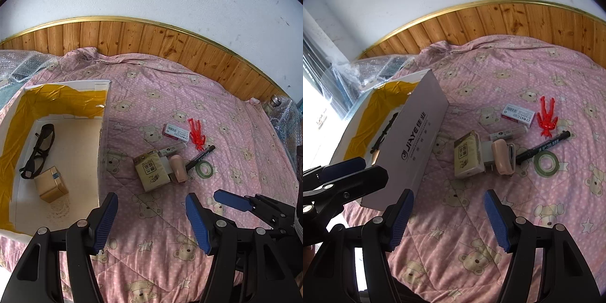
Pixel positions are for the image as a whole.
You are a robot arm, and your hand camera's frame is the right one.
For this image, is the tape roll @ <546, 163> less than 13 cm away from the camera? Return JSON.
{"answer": false}
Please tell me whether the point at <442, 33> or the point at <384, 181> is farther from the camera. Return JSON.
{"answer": "point at <442, 33>"}
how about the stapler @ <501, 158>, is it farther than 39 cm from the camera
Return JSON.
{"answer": false}
